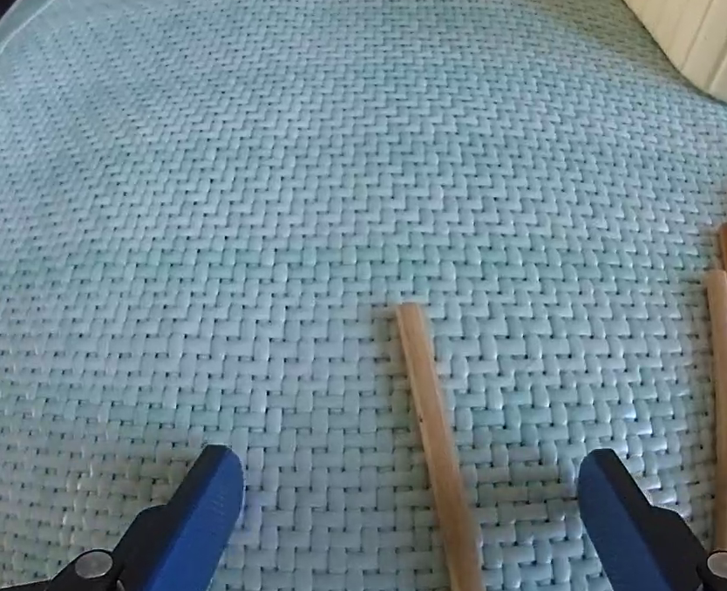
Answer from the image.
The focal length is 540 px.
Depth reading at the lone chopstick at (453,522)?
Answer: 11.0 cm.
At what distance from the camera does the teal woven mat at (238,130) appear?
Answer: 17.7 cm.
What's the distance to point (50,90) from the camera position?
Answer: 20.2 cm.
